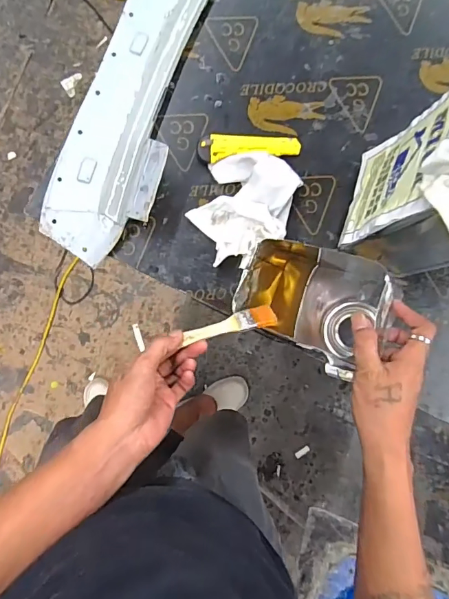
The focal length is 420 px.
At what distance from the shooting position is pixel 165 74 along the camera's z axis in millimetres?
562

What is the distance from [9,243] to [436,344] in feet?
4.26

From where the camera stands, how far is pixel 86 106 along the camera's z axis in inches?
21.46

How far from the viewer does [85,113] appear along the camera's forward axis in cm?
54.5

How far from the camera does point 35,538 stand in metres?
0.33

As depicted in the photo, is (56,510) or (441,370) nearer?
(56,510)

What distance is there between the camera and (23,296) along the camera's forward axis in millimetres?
1362

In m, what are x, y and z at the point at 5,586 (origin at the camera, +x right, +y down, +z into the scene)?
(-0.162, 0.211, 0.309)

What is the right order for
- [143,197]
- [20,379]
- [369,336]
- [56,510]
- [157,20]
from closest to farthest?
[56,510] → [369,336] → [143,197] → [157,20] → [20,379]

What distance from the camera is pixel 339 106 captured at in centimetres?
60.4

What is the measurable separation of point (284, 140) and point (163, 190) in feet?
0.60

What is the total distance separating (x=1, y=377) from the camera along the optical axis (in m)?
1.35

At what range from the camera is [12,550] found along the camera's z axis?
316 mm

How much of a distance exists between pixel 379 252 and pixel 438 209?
0.22 metres

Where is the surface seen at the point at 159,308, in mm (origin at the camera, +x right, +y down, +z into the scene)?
(-224, 27, 1396)

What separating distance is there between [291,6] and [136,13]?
0.752ft

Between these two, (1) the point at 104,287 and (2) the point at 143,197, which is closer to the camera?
(2) the point at 143,197

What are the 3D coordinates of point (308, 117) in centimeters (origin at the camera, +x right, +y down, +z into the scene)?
(12.0, -26.3, 59.4)

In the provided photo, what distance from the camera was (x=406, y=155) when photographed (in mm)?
457

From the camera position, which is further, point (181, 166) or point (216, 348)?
point (216, 348)

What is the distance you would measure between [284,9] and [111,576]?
2.338ft

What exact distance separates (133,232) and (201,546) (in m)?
0.38

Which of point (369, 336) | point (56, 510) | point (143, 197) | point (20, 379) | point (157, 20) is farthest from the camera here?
point (20, 379)
